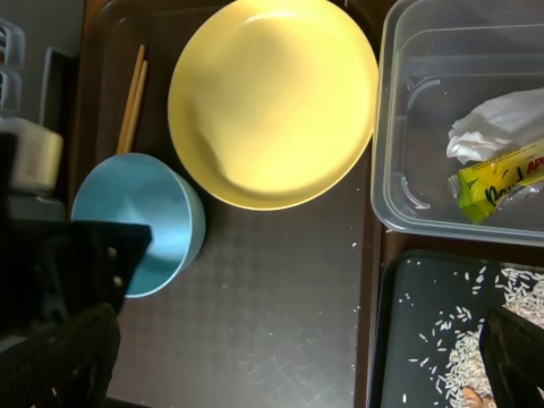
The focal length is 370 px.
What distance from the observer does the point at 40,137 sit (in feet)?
0.74

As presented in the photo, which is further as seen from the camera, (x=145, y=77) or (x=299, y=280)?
(x=145, y=77)

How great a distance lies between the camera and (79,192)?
32.8cm

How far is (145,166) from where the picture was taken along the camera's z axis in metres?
0.33

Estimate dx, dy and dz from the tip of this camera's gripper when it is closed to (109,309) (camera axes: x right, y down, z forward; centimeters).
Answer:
(-4.7, -0.8, 0.1)

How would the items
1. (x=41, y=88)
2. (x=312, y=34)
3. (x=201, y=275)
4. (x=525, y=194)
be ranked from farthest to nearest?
(x=41, y=88), (x=201, y=275), (x=312, y=34), (x=525, y=194)

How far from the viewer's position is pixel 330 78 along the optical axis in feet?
1.01

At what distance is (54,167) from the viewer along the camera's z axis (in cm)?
23.9

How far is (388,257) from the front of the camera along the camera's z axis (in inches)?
11.48

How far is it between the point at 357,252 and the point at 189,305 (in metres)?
0.16

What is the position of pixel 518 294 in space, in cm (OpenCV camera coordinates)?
(18.3, 6.7, 26.0)

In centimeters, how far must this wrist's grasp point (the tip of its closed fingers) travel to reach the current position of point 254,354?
25.0

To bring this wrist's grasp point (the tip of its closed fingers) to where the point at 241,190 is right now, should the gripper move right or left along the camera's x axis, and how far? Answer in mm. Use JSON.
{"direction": "left", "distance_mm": 32}

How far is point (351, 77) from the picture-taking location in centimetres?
30.3

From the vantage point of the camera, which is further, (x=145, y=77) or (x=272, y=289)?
(x=145, y=77)

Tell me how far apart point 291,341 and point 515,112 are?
0.809ft

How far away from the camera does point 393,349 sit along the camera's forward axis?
28.7 centimetres

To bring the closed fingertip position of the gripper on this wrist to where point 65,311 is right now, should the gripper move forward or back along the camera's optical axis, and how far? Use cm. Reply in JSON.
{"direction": "forward", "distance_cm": 11.6}

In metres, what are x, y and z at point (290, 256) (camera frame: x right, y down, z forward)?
(0.017, 0.045, 0.317)

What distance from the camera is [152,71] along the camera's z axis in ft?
1.20

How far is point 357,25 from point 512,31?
116 mm

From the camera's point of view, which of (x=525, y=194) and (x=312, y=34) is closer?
(x=525, y=194)

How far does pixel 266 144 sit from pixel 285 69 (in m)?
0.07

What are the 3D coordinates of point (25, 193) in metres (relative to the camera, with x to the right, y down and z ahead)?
(-0.145, -0.006, 0.224)

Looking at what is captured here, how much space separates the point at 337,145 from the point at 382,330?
15.5 centimetres

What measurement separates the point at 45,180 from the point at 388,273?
249 mm

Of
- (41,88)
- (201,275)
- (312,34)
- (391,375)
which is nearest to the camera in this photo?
(391,375)
